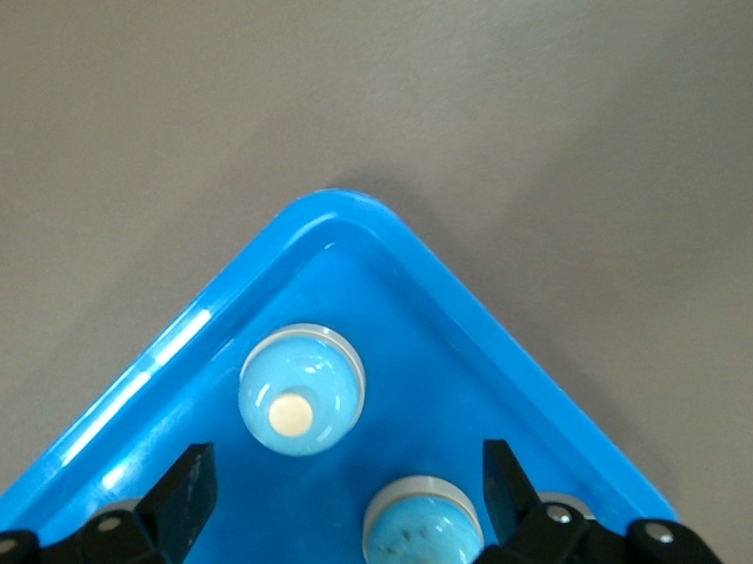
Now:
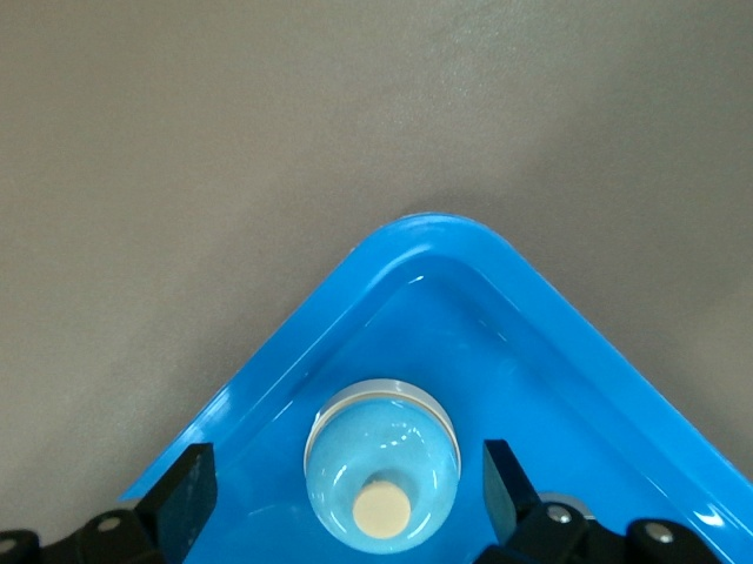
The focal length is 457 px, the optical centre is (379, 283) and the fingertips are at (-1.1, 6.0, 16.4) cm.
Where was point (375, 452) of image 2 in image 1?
[291, 373]
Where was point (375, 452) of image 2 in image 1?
[292, 374]
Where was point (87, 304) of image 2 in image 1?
[69, 257]
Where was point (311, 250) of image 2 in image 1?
[252, 218]
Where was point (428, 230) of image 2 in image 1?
[333, 202]
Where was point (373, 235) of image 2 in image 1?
[292, 204]
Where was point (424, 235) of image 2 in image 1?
[330, 205]
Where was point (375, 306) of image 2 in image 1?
[300, 263]
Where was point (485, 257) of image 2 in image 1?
[377, 226]
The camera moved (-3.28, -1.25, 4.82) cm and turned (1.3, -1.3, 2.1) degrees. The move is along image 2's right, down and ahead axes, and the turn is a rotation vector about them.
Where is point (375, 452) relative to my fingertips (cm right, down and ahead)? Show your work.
Same point in image 1: (291, 373)
Lens distortion: small
Corrected for the turn = (291, 373) rotated by (-1.3, 1.3, -2.1) degrees = (305, 386)
Disparity in x = 305 - 375 = -70 px
Pixels from centre = 305 - 379 = -74 px
Depth = (focal length * move right - pixels from centre * move ahead) / disparity = (457 * (-3.28) - (-74) * 4.82) / (-70) = (-1498.96 - (-356.68)) / (-70) = -1142.28 / (-70) = 16.3 cm
Right of the camera = (x - centre x) * depth / focal length = (375 - 379) * 16.3 / 457 = -0.1 cm
Down from the camera = (y - centre y) * depth / focal length = (452 - 283) * 16.3 / 457 = 6.0 cm
From the fingertips = (right, down, depth) - fingertips = (-0.1, 6.0, 16.3) - (-1.1, 6.0, 16.4) = (1.0, 0.0, -0.1) cm
Between the fingers? yes
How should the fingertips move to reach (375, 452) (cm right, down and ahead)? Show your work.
Same point in image 1: (292, 374)
Lens distortion: small
Corrected for the turn = (292, 374) rotated by (-1.3, 1.3, -2.1) degrees = (306, 387)
Disparity in x = 306 - 375 = -69 px
Pixels from centre = 306 - 379 = -73 px
Depth = (focal length * move right - pixels from centre * move ahead) / disparity = (457 * (-3.28) - (-73) * 4.82) / (-69) = (-1498.96 - (-351.86)) / (-69) = -1147.1 / (-69) = 16.6 cm
Right of the camera = (x - centre x) * depth / focal length = (375 - 379) * 16.6 / 457 = -0.1 cm
Down from the camera = (y - centre y) * depth / focal length = (452 - 283) * 16.6 / 457 = 6.1 cm
From the fingertips = (right, down, depth) - fingertips = (-0.1, 6.1, 16.6) - (-1.1, 6.0, 16.4) = (1.0, 0.1, 0.2) cm
Between the fingers? yes
